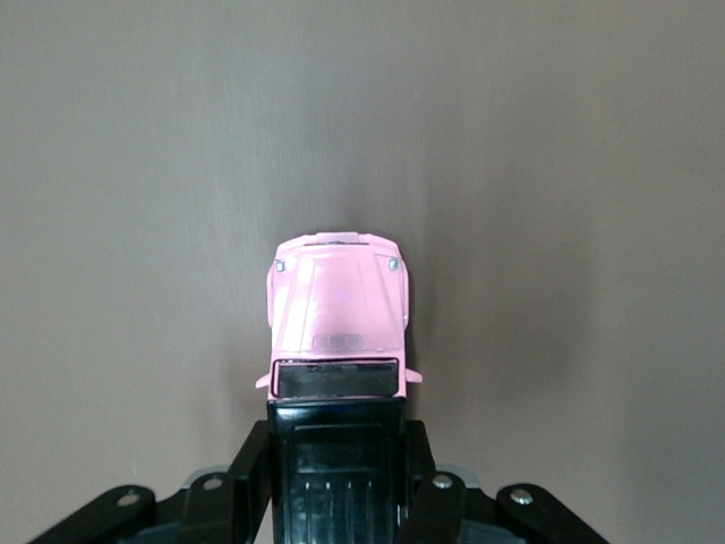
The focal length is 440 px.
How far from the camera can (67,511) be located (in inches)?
7.18

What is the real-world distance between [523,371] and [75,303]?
185 mm

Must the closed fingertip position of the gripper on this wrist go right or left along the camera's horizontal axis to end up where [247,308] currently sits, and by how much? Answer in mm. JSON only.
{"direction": "left", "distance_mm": 37}

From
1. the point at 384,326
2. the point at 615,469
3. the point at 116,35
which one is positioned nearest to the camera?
the point at 384,326

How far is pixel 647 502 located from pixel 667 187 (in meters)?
0.136

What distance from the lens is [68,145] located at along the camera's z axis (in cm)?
16.8

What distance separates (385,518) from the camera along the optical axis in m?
0.133

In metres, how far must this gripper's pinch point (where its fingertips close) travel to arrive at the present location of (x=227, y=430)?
0.050

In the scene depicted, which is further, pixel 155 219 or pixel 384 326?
pixel 155 219

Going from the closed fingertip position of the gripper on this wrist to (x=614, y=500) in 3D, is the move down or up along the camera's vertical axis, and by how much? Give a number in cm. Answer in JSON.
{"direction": "down", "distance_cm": 3.5}

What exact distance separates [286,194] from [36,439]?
144 millimetres

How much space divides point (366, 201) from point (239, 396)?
0.095m

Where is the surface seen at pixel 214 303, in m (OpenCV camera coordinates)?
(-0.061, 0.011, 0.176)

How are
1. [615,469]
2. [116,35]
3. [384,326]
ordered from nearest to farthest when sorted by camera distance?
[384,326] < [116,35] < [615,469]

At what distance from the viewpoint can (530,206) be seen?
176 millimetres

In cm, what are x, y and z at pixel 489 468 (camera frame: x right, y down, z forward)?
(5.3, 8.2, 18.7)

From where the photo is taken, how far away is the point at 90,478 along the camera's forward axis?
0.181 metres

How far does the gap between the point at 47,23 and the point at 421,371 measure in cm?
19.6

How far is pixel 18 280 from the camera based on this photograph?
0.172 meters

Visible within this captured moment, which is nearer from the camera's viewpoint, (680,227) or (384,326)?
(384,326)

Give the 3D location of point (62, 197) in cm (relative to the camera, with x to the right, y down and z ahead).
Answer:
(-11.8, -3.1, 17.0)

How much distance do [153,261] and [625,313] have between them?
0.637 feet

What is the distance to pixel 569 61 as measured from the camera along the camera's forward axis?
0.171 meters

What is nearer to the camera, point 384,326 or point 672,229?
point 384,326

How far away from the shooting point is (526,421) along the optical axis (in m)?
0.185

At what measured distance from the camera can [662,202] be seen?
178mm

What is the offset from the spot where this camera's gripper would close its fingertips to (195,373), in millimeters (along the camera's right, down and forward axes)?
(-59, -23, 14)
